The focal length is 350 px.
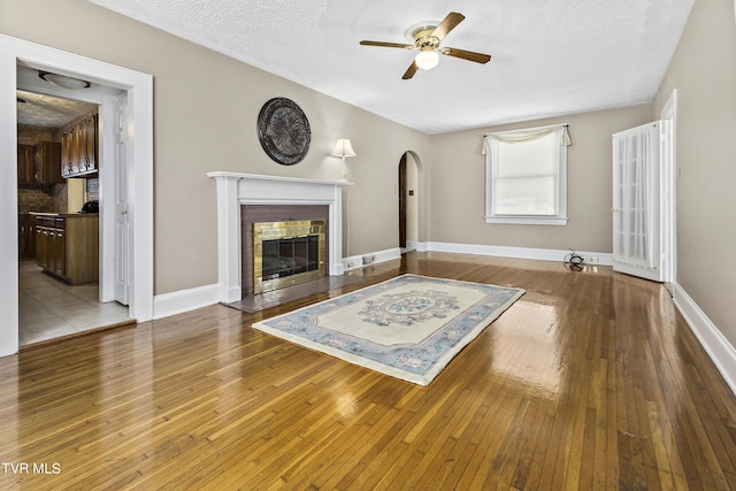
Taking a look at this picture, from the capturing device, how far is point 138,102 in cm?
309

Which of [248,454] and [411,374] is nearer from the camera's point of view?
[248,454]

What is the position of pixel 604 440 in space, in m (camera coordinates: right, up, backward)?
(1.00, -0.83, -1.49)

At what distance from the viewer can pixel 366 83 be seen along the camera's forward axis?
474 centimetres

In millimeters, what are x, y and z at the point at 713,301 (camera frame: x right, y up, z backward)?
(2440, -398, -2490)

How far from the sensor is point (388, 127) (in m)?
6.56

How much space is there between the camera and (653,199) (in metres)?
4.63

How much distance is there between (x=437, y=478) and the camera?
128cm

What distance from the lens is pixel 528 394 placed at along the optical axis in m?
1.87

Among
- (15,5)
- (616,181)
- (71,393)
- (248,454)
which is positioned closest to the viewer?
(248,454)

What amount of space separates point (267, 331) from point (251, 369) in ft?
2.18

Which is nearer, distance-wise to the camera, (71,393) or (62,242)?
(71,393)

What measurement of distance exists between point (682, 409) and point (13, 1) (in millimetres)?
4753

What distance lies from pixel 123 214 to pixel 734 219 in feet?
15.8

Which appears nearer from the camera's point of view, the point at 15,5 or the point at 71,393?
the point at 71,393

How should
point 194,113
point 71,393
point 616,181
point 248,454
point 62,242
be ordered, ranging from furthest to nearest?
point 616,181, point 62,242, point 194,113, point 71,393, point 248,454

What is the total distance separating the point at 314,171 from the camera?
5.02m

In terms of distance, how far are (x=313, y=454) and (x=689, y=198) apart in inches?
152

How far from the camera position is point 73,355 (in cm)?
240

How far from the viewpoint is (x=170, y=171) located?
3.35 m

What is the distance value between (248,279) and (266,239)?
0.52 m

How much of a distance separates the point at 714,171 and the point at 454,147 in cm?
539

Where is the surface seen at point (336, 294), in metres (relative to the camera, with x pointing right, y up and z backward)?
(-0.36, -0.56, -4.00)
